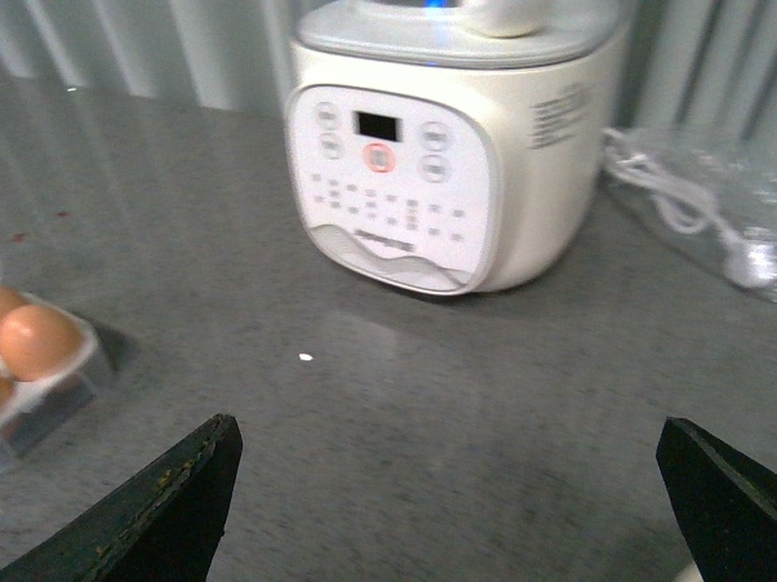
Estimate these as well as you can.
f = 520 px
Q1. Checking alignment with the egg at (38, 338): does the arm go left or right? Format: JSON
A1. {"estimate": "left"}

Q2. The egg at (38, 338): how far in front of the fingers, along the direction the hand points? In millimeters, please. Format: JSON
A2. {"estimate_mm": 170}

